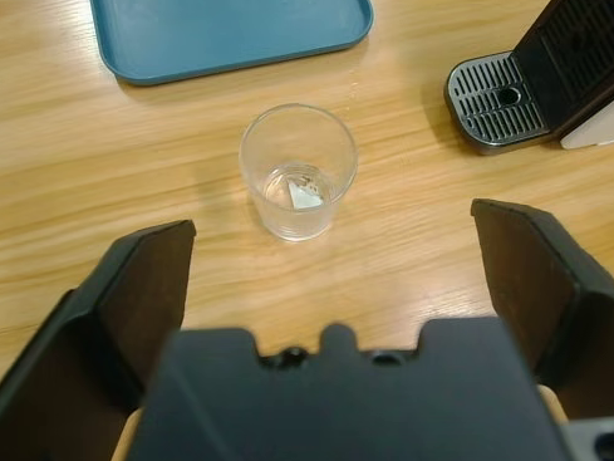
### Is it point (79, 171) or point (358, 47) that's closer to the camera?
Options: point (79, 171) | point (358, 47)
point (79, 171)

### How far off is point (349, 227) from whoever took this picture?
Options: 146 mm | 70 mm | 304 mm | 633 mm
304 mm

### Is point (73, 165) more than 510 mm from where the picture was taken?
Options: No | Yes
No

